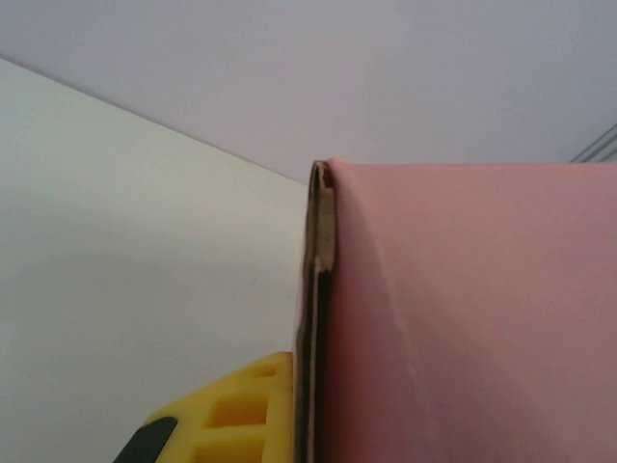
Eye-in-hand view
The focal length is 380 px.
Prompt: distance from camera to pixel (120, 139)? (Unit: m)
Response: It's about 0.415 meters away.

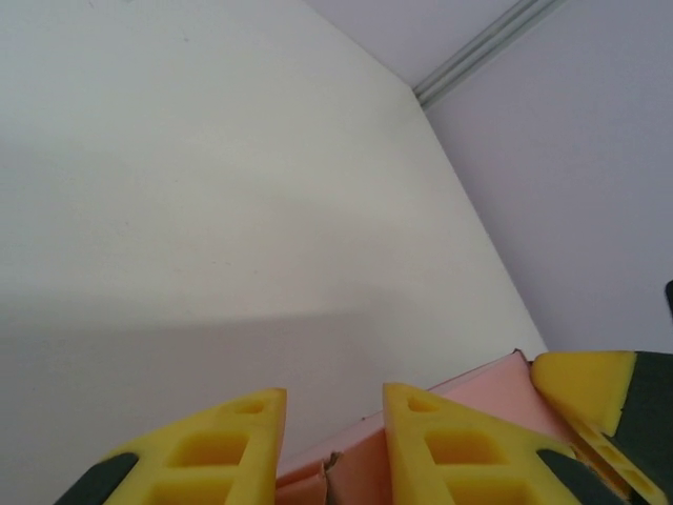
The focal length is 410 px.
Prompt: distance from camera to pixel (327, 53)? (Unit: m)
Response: It's about 0.487 meters away.

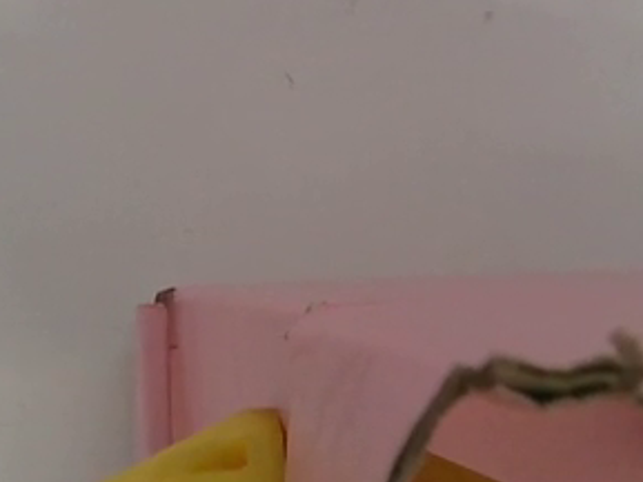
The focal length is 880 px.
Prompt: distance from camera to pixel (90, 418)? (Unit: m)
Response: It's about 0.203 meters away.

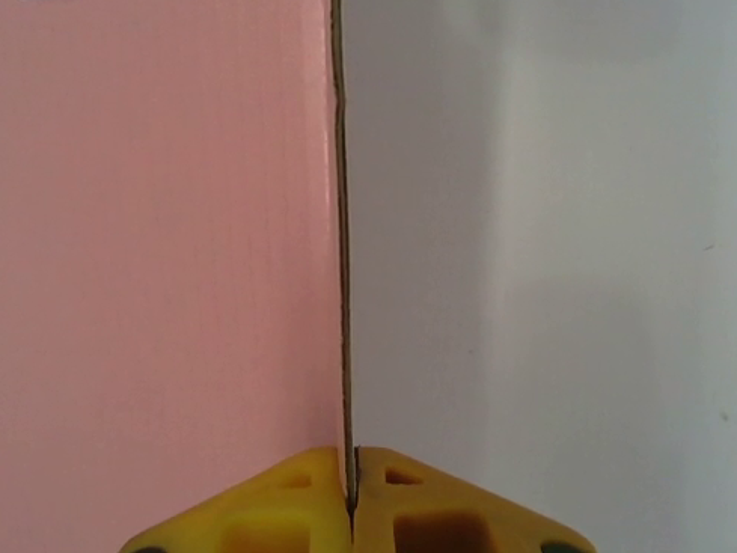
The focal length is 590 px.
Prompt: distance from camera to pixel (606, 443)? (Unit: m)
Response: It's about 0.213 meters away.

